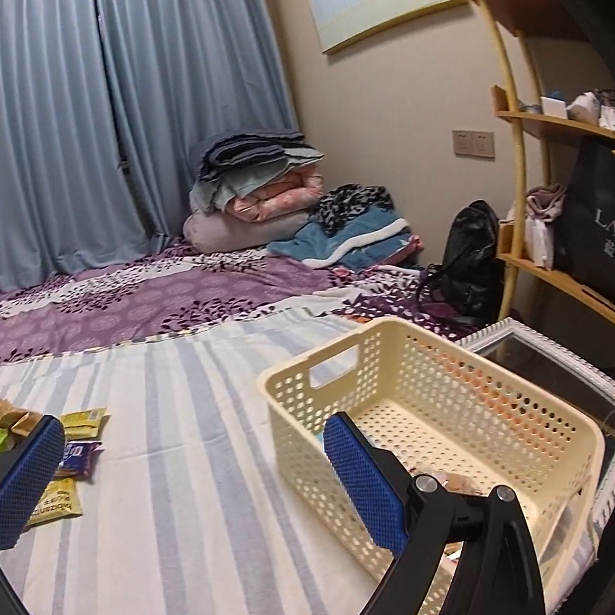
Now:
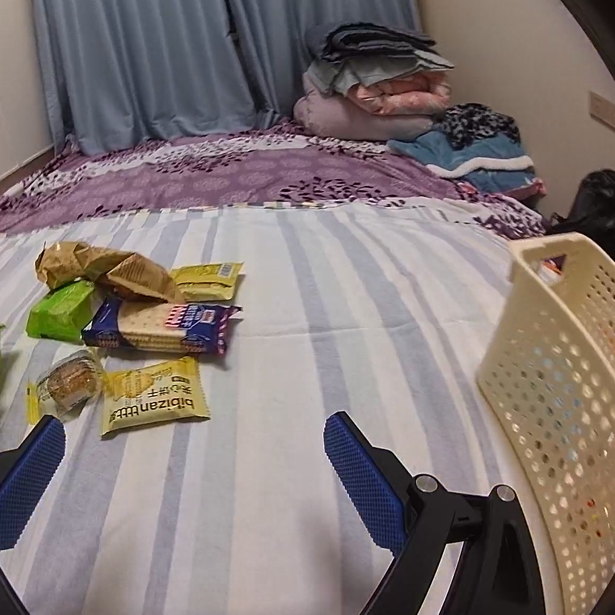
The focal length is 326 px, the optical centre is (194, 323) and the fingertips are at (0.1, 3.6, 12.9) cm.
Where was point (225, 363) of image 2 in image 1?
[92, 479]
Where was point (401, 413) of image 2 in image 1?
[206, 499]
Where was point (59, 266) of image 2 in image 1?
out of view
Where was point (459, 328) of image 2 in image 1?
[267, 429]
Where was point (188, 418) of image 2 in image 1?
[70, 515]
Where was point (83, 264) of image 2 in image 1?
out of view
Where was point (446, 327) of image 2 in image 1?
[257, 429]
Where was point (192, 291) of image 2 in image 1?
[71, 432]
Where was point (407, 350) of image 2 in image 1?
[217, 455]
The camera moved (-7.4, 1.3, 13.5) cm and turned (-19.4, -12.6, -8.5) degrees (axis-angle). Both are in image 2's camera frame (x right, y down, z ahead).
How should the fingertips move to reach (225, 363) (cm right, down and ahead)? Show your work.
Match in image 1: (92, 479)
Lens distortion: too large to triangulate
Depth ≈ 23.6 cm
Right of the camera = (x − centre x) × depth / focal length = (225 − 194) × 23.6 / 326 = 2.2 cm
Down from the camera = (y − centre y) × depth / focal length = (363 − 323) × 23.6 / 326 = 2.9 cm
From the fingertips = (right, down, depth) − fingertips = (2.2, 2.9, 23.6) − (0.1, 3.6, 12.9) = (2.1, -0.7, 10.7) cm
Between the fingers? no
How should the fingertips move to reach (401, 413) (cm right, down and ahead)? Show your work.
Match in image 1: (206, 499)
Lens distortion: too large to triangulate
Depth ≈ 17.2 cm
Right of the camera ≈ 13.3 cm
Down from the camera ≈ 5.8 cm
From the fingertips = (right, down, depth) − fingertips = (13.3, 5.8, 17.2) − (0.1, 3.6, 12.9) = (13.2, 2.2, 4.3) cm
Between the fingers? no
